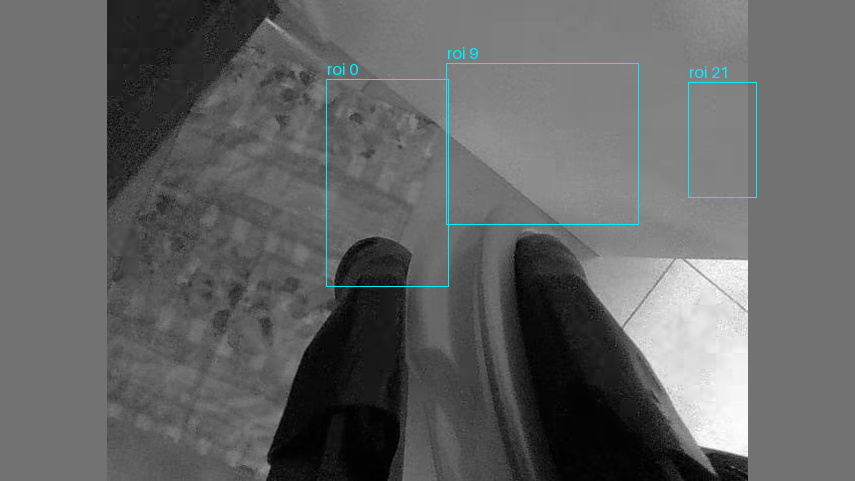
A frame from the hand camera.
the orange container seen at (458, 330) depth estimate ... 6.7 centimeters
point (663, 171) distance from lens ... 35.5 centimeters
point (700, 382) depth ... 67.7 centimeters
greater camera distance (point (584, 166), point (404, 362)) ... point (584, 166)
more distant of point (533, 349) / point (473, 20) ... point (473, 20)
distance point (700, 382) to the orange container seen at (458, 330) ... 79.0 centimeters
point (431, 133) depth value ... 66.0 centimeters
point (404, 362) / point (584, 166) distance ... 42.7 centimeters
